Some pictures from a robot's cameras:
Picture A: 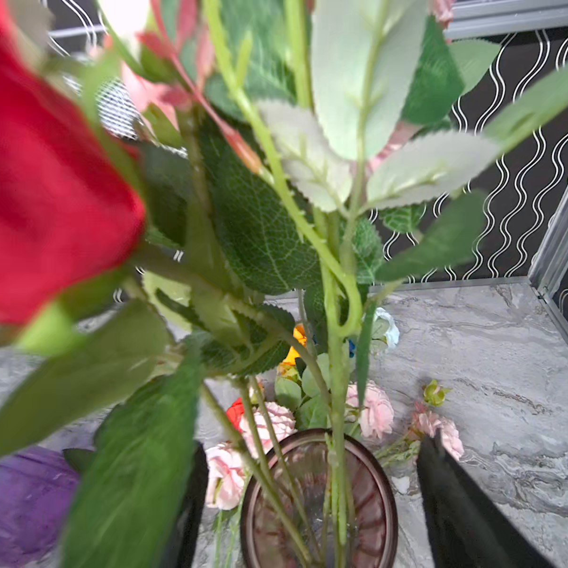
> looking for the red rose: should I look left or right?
left
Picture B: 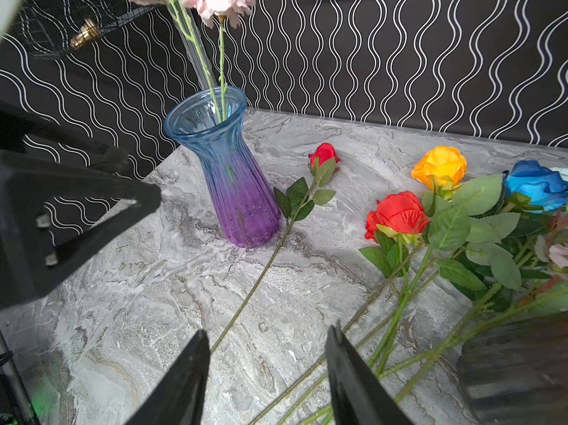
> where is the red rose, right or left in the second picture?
right
